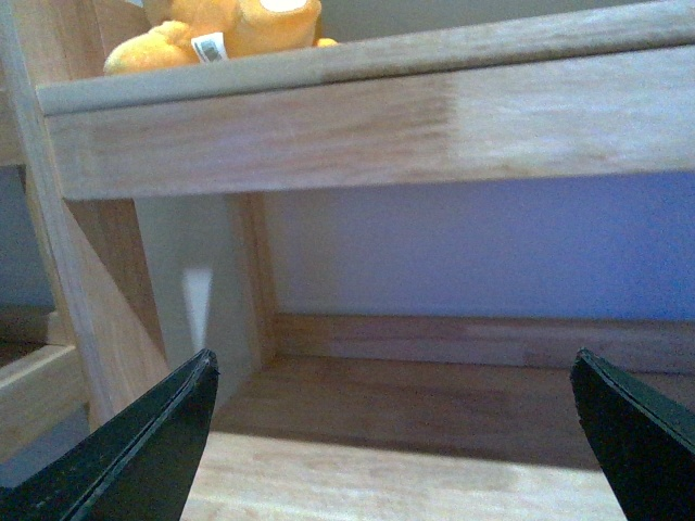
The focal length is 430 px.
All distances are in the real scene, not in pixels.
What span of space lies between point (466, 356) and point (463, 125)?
426mm

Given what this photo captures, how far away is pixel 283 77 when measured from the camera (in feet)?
0.71

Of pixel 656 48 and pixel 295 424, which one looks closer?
pixel 656 48

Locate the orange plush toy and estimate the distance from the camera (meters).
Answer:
(234,26), 0.266 meters

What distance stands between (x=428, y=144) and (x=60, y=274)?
0.27 m

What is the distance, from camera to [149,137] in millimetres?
246

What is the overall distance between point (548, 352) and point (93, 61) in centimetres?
55.6

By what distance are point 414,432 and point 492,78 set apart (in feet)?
1.20

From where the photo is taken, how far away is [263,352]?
61.9 centimetres

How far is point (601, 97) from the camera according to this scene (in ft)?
0.61

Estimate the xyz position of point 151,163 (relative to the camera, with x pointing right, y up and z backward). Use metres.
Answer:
(-0.115, 0.060, -0.251)

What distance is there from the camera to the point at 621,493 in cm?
8.5

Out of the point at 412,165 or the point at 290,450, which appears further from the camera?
the point at 290,450

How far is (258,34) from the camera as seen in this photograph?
265 millimetres

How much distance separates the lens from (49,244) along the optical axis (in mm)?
294

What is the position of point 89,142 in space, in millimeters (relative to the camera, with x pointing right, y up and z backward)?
(-156, 74, -258)

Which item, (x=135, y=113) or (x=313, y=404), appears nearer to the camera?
(x=135, y=113)

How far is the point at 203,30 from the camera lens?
0.27 meters
